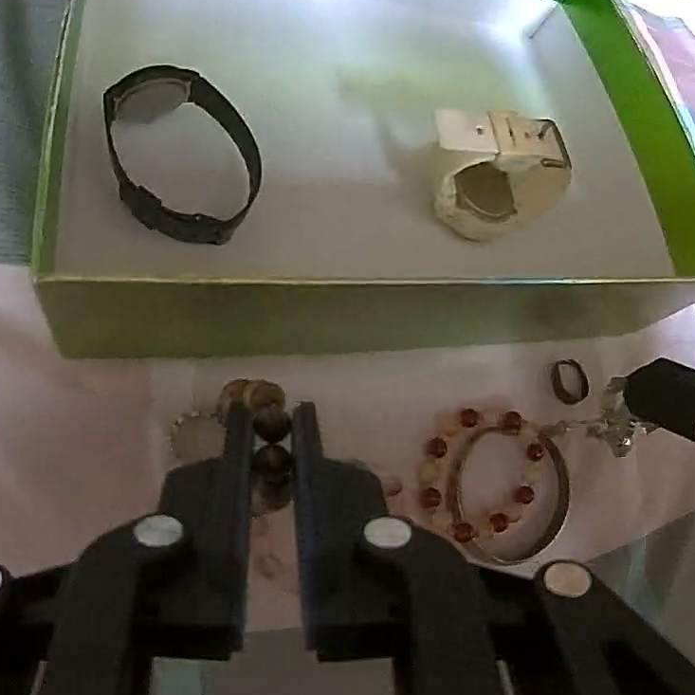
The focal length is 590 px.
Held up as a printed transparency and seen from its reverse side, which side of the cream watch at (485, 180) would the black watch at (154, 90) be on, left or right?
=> right
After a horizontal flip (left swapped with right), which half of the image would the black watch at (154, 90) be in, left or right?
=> right
